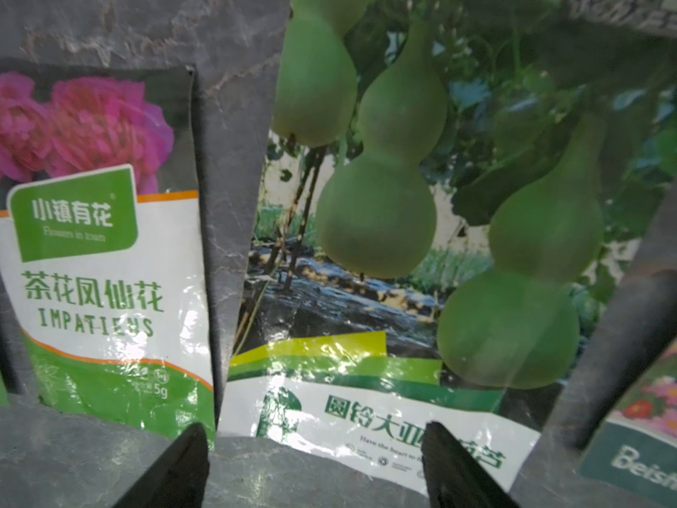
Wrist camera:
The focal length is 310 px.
hmm, the red-pink flower-field packet seen at (676, 447)... left of my hand or right? -> Right
How far ahead of the fingertips is the red-pink flower-field packet seen at (676, 447), measured along the gripper's pointing direction? -> 0.6 centimeters
